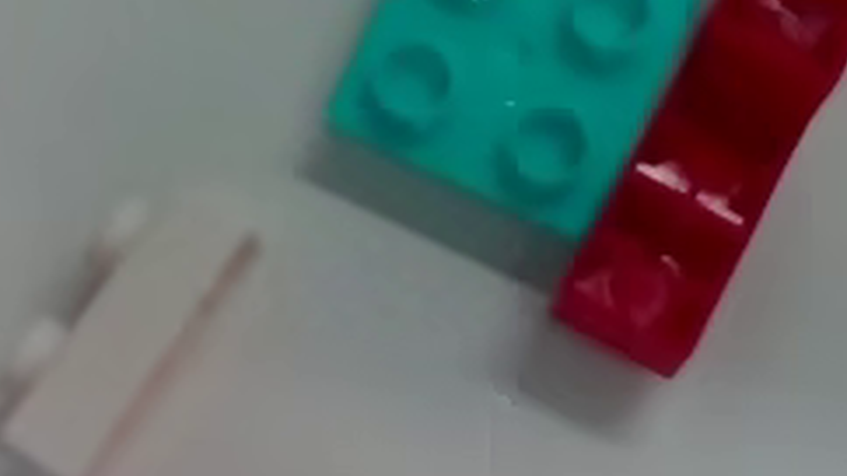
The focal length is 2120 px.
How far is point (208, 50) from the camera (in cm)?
23.7
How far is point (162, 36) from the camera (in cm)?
23.7
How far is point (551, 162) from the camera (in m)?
0.225
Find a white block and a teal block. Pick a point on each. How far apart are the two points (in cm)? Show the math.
White block: at (194, 246), depth ≈ 22.1 cm
Teal block: at (523, 43), depth ≈ 22.8 cm
Difference in the image plane ≈ 4.0 cm
Depth difference = 22.8 - 22.1 = 0.7 cm
Straight-line distance = √(difference in the image plane² + depth difference²) = √(4.0² + 0.7²) = 4.1 cm
